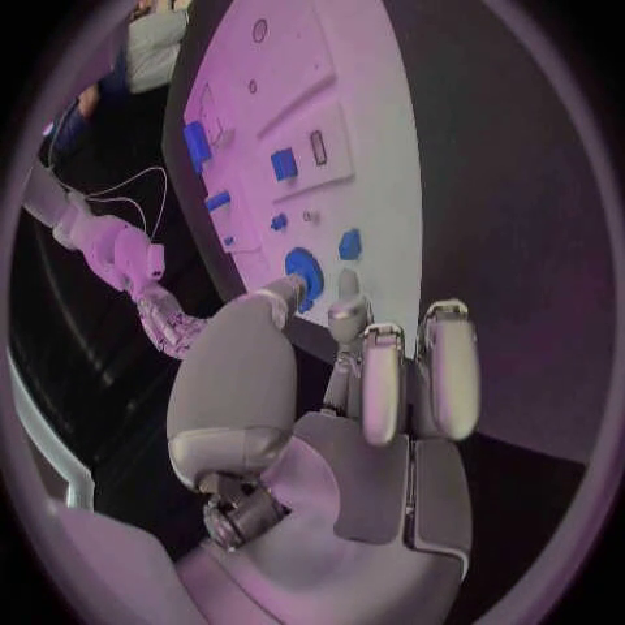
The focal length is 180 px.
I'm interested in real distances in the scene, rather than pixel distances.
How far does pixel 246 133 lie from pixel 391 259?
206 mm

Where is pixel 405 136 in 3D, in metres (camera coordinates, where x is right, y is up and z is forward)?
(0.062, 0.098, 0.088)

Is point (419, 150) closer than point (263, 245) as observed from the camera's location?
Yes

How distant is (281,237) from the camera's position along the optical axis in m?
0.231

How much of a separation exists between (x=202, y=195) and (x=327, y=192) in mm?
363

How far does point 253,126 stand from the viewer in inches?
5.76

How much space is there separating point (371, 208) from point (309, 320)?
0.633 feet

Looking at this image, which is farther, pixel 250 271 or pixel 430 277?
pixel 250 271

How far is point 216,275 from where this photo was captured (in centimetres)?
57.6

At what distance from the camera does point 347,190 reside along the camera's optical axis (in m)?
0.140

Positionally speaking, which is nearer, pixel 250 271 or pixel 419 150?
pixel 419 150

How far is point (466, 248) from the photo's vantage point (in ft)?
0.333

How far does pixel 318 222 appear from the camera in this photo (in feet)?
0.587

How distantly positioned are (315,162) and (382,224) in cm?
7.3

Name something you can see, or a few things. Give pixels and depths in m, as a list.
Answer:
- board [379, 194]: 0.124 m

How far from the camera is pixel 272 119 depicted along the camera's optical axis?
12.9 centimetres

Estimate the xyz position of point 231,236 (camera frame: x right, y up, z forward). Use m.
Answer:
(-0.161, 0.118, 0.300)

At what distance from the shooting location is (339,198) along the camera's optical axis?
14.9cm
